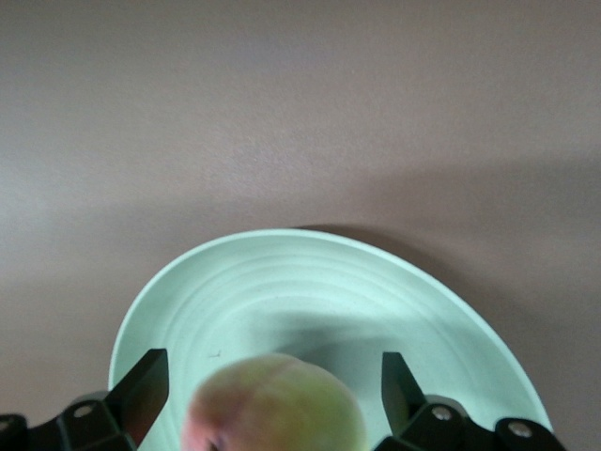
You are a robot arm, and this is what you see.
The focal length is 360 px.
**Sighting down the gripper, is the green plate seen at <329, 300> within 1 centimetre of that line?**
no

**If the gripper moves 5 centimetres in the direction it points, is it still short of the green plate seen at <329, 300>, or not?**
no

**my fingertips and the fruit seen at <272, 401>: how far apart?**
0.028 metres

